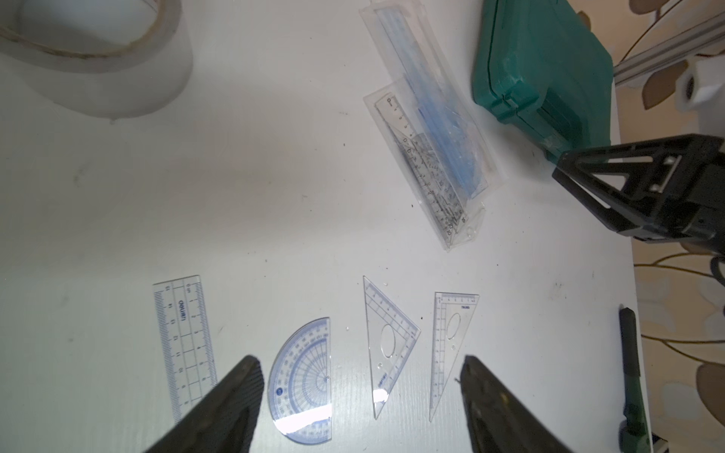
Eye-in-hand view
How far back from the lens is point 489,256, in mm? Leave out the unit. 313
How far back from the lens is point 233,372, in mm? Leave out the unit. 82
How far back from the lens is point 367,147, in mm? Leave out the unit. 248
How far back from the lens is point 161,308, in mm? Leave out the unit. 166
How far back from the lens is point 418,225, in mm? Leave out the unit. 268
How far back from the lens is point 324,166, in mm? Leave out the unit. 226
